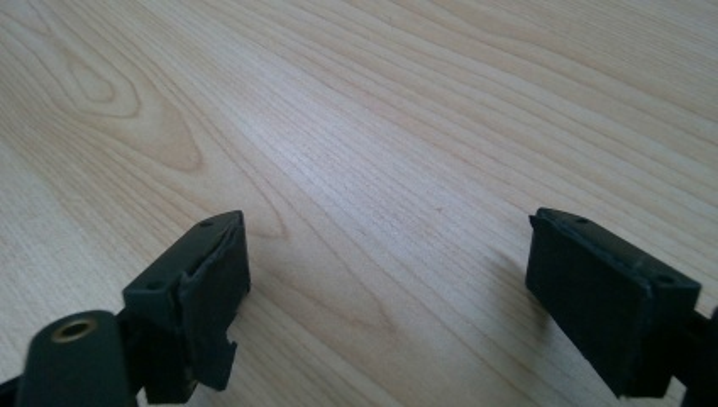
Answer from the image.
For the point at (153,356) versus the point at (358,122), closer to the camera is the point at (153,356).
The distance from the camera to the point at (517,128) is 5 in.
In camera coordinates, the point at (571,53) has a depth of 6 in.
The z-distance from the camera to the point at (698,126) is 5 in.
